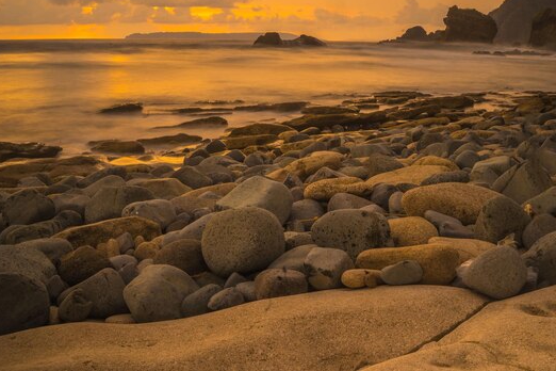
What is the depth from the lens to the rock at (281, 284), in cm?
292.4
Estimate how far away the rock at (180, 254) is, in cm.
346.1
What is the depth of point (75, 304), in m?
2.971
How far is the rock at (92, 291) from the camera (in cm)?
306.4
